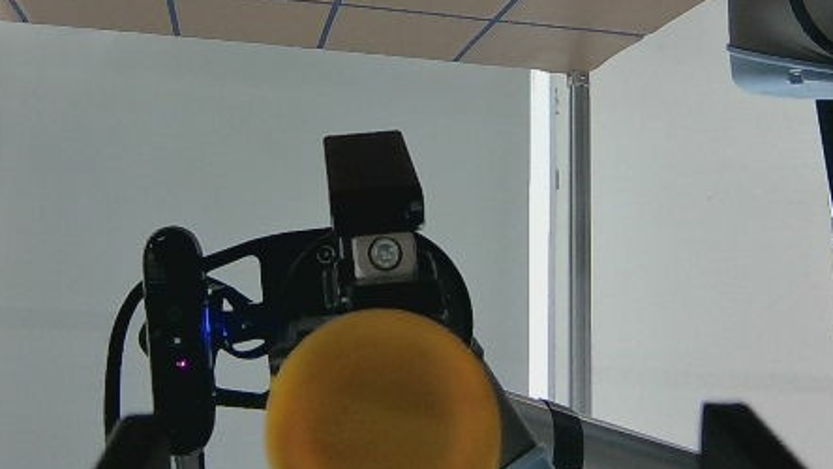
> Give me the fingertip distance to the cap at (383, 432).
0.9 cm.
